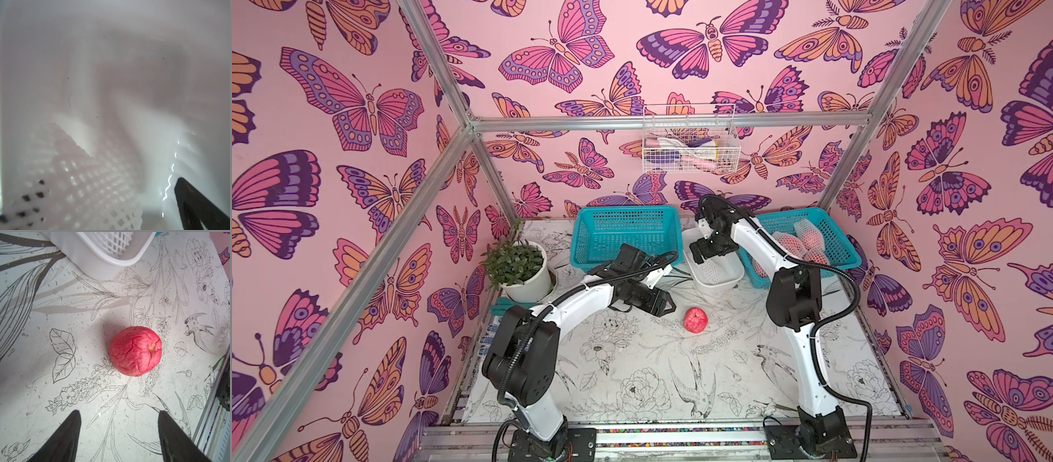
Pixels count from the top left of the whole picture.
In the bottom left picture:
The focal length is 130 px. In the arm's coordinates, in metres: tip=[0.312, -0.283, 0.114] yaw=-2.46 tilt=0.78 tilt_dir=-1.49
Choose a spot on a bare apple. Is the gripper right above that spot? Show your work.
Bare apple: at (135, 351)
Spot straight below the gripper: (85, 393)
Gap right in the image ≈ 0.044 m
Gap up in the image ≈ 0.052 m
Image right, in the arm's axes = (cos(yaw), sin(yaw)) = (cos(-2.46), sin(-2.46)) = (-0.777, -0.630)
Image up, in the arm's axes = (-sin(yaw), cos(yaw)) = (0.630, -0.777)
Move = gap right × image right + gap up × image up = 0.044 × (-0.777, -0.630) + 0.052 × (0.630, -0.777) = (-0.001, -0.068) m
Goal = tip + move = (0.312, -0.283) + (-0.001, -0.068) = (0.311, -0.351) m
Distance to move = √((-0.001)² + (-0.068)²) = 0.068 m
Lined up (within 0.02 m)? 0.068 ≥ 0.02, so no
